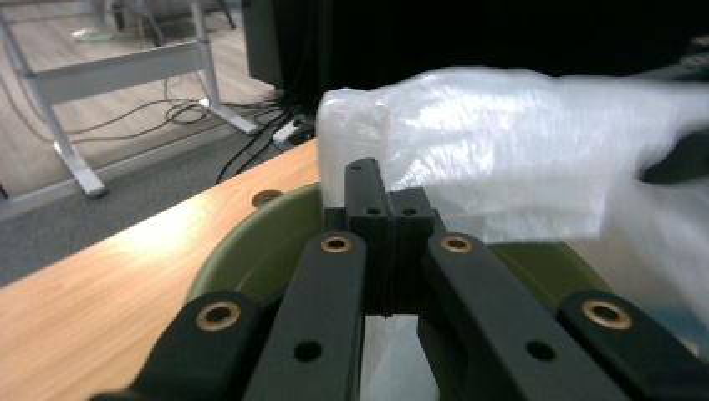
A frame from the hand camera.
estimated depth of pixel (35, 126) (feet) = 6
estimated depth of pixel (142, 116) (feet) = 6
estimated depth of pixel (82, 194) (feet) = 5
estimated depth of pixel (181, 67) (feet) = 6
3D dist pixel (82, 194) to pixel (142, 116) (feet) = 2
